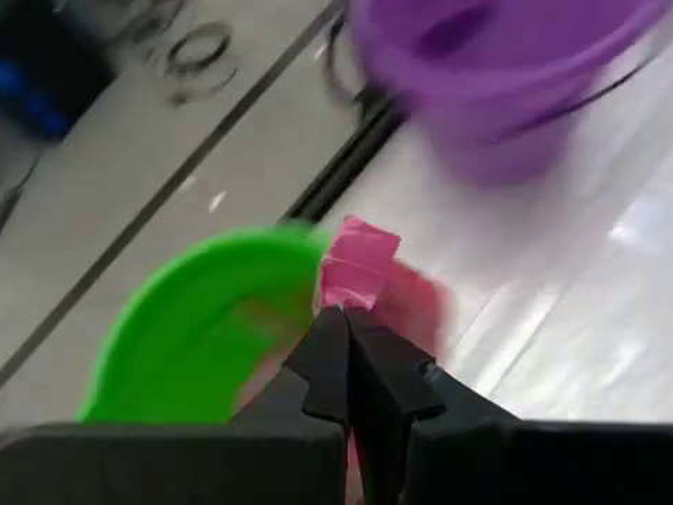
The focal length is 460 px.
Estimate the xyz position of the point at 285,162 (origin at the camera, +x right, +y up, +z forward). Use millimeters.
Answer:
(-176, 305, 1532)

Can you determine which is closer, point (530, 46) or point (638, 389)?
point (638, 389)

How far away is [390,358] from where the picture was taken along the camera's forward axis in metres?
0.079

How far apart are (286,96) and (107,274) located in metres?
0.912

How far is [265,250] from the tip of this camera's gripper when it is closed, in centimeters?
13.2

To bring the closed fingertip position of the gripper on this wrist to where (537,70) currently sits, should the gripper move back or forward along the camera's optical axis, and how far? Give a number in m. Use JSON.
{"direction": "forward", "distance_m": 0.116}

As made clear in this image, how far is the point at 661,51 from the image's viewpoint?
1.203 feet

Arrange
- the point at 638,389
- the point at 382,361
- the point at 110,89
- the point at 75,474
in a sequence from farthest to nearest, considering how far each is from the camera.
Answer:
the point at 110,89 → the point at 638,389 → the point at 382,361 → the point at 75,474

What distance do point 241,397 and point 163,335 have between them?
8.0 cm

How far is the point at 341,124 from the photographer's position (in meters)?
1.535

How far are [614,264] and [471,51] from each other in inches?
7.45

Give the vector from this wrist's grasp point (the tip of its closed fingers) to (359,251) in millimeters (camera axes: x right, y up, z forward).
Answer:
(4, 20, 9)

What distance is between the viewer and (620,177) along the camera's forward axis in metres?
0.332

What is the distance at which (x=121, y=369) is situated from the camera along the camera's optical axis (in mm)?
228

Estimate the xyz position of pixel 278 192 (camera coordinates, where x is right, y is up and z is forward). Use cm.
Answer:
(-19.3, 19.4, 148.0)

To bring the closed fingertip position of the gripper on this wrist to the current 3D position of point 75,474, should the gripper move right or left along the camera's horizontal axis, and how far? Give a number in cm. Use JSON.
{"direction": "left", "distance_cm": 2.3}

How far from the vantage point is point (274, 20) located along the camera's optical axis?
6.240ft

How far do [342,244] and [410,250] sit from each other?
0.240 metres

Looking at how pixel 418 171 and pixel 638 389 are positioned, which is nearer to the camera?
pixel 638 389

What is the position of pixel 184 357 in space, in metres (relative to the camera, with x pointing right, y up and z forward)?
(-0.090, -0.062, 0.261)

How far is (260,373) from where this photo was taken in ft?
0.992

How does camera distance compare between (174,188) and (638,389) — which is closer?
(638,389)

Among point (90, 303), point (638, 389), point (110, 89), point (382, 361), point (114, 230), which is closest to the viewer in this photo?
point (382, 361)

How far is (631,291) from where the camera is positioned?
297 mm

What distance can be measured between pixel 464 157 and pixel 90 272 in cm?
158.4

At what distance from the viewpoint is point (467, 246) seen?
34.0 cm
